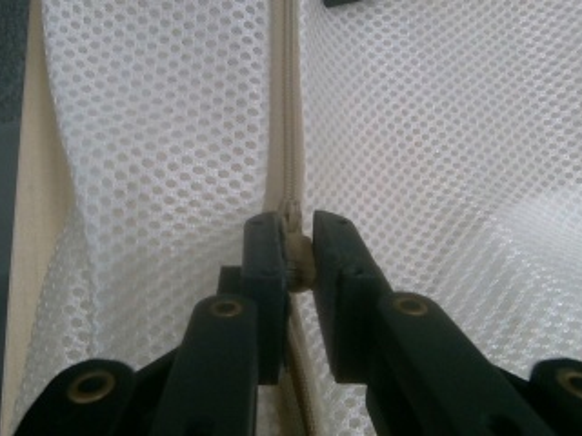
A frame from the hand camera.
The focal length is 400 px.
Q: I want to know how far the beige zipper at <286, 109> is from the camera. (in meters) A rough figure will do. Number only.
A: 0.12
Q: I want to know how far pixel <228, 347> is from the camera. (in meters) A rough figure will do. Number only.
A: 0.06
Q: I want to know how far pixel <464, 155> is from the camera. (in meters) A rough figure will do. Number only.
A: 0.16
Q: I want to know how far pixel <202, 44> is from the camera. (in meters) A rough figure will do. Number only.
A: 0.11
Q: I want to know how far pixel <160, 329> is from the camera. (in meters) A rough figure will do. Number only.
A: 0.09
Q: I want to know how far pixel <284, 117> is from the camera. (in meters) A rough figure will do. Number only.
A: 0.12
